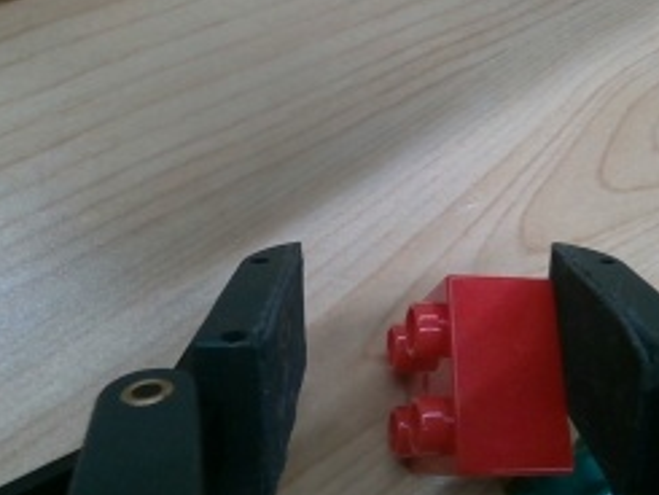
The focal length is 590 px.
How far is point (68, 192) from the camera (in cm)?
12.0
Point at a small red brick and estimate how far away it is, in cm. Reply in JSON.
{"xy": [490, 386], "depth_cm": 8.6}
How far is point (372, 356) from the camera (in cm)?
12.1
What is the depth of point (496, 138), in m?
0.145
